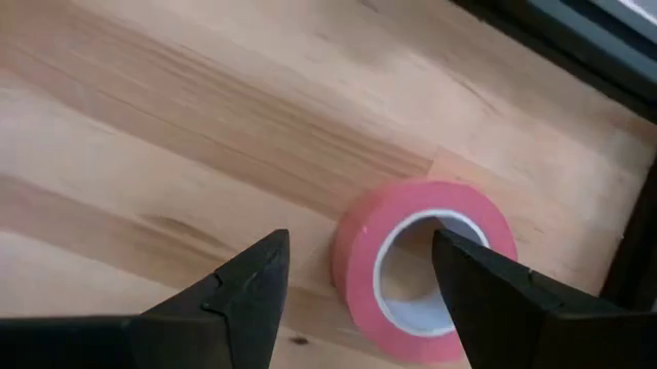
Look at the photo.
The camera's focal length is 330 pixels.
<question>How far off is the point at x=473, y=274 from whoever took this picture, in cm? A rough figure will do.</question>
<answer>Depth: 8 centimetres.</answer>
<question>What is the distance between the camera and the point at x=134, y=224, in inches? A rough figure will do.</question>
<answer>It's 4 inches away.</answer>
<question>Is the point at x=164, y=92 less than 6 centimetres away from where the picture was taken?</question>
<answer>No</answer>
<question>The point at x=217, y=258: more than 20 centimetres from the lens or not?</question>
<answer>No</answer>
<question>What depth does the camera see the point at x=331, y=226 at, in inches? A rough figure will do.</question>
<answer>Depth: 5 inches.</answer>
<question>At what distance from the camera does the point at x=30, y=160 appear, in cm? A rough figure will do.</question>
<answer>I'd estimate 11 centimetres.</answer>
